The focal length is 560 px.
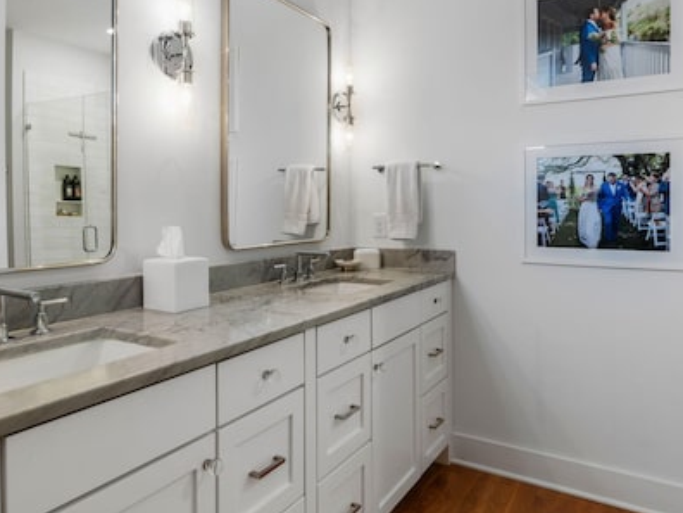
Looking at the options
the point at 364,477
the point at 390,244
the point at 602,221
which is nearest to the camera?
the point at 364,477

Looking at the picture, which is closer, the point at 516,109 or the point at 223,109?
the point at 223,109

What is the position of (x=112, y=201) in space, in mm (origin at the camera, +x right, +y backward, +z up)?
(-685, -1638, 166)

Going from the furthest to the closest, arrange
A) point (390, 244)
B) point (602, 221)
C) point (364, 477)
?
point (390, 244)
point (602, 221)
point (364, 477)

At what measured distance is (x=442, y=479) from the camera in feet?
8.46

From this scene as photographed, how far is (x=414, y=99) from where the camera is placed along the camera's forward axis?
2.70 m

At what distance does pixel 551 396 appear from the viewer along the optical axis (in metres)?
2.52

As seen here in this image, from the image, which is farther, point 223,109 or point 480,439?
point 480,439

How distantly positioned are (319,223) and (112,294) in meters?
1.19

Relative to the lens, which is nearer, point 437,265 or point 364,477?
point 364,477

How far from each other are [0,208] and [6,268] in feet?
0.50

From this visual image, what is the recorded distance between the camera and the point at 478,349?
8.74 ft

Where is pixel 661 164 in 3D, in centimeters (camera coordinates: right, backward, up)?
(123, -222, 36)

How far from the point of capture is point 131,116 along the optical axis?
1.71 meters

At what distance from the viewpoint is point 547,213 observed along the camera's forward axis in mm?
2432

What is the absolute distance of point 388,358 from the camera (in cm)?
207

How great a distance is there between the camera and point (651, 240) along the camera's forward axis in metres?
2.27

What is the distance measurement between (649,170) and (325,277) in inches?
54.5

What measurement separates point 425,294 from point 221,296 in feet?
2.84

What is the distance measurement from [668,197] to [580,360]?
0.75 meters

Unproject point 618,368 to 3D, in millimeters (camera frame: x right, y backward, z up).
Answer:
(1125, -2390, -452)

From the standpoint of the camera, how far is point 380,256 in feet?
9.18

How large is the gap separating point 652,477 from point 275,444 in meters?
1.69
